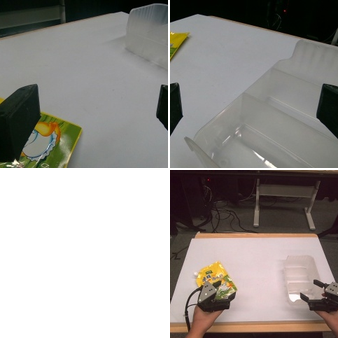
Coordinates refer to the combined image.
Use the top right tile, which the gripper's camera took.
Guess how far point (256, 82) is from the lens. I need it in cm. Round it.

I'd estimate 23 centimetres.

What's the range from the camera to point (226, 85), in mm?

Close to 300 millimetres.

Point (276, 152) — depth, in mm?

Depth: 201 millimetres.

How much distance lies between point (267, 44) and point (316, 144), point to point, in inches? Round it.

It comes to 13 inches.

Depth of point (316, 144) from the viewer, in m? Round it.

It's 0.16 metres away.

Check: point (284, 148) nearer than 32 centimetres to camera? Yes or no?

yes

